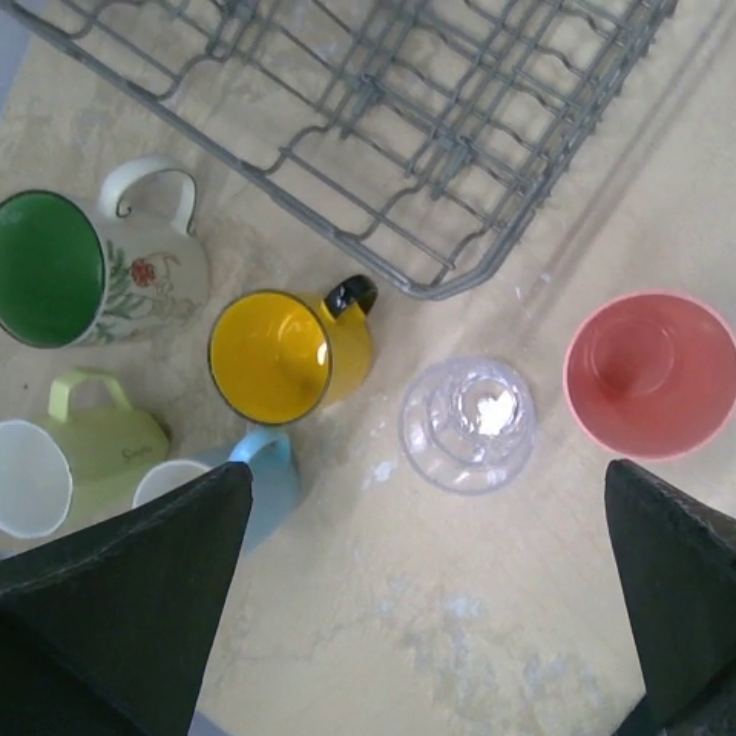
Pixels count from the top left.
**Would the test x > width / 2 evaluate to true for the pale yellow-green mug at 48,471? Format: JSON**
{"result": "no"}

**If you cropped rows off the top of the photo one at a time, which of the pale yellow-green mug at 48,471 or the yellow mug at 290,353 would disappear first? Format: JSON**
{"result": "the yellow mug"}

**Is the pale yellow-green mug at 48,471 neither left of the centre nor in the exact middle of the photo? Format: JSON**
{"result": "no"}

